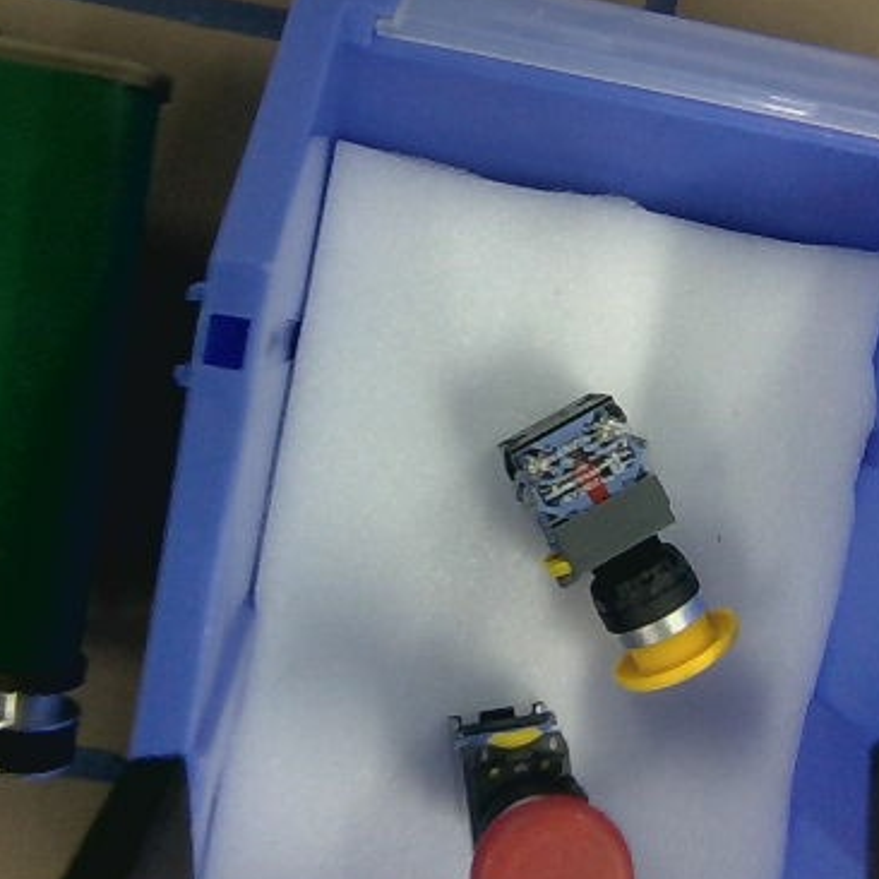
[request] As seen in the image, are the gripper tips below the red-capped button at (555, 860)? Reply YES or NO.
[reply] NO
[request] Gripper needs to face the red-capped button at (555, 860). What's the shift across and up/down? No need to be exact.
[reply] 15 mm to the right; 66 mm down
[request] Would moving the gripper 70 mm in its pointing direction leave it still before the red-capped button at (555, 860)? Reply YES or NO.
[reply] YES
